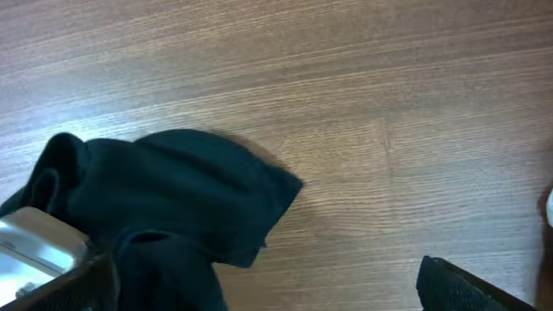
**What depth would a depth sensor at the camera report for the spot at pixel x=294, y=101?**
Estimated at 0.292 m.

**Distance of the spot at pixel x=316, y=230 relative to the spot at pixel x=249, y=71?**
Roughly 0.162 m.

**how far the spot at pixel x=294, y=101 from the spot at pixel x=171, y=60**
Close to 0.130 m.

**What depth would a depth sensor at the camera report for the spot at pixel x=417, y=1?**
It's 0.285 m away.

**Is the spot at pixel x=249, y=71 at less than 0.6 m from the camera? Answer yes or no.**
yes

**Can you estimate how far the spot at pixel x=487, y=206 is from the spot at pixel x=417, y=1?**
Roughly 0.194 m in a straight line.

